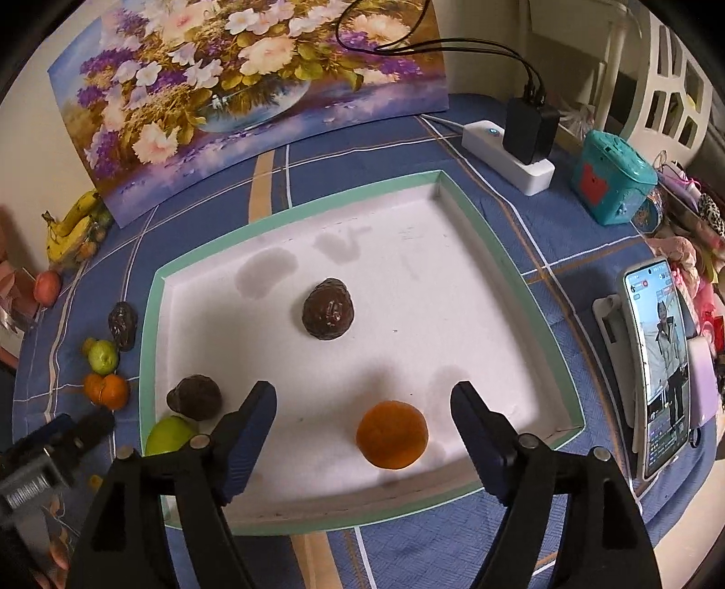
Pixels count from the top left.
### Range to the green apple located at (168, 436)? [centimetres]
approx. 13.6 centimeters

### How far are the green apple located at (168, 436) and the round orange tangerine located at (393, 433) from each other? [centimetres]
approx. 14.8 centimeters

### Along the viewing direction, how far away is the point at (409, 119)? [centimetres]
approx. 34.6 centimeters

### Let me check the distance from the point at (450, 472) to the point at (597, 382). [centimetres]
approx. 12.8 centimeters

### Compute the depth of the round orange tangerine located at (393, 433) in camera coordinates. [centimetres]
approx. 12.6 centimeters

